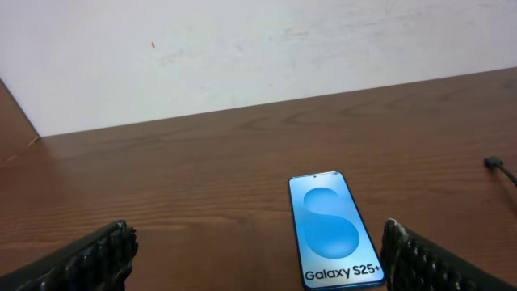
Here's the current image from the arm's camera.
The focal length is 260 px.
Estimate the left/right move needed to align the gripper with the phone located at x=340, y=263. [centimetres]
right by 7.6
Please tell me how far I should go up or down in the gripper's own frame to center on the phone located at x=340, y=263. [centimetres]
down by 13.5
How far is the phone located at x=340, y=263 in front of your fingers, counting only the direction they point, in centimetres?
10.2
